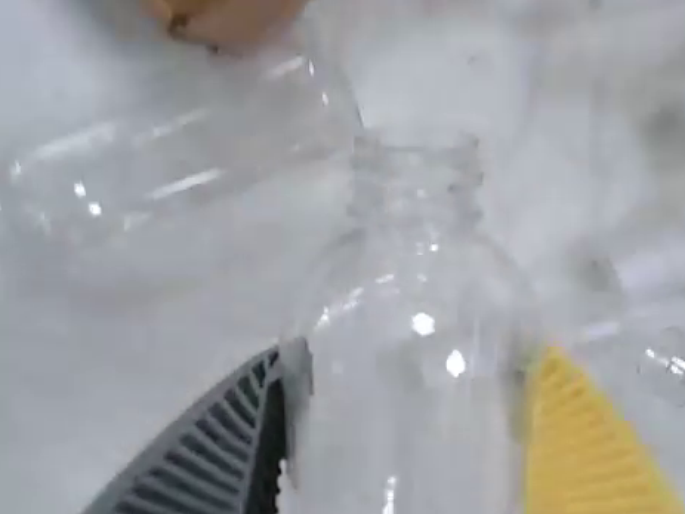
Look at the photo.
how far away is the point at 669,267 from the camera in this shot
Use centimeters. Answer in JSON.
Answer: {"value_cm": 20.2}
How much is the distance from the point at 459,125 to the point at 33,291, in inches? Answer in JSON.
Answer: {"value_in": 6.0}
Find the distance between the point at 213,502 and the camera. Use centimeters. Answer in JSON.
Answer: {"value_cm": 9.2}
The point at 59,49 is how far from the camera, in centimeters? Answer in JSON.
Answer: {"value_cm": 22.2}
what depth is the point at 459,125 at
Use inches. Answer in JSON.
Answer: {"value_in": 8.1}
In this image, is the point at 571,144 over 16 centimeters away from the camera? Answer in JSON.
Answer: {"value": true}
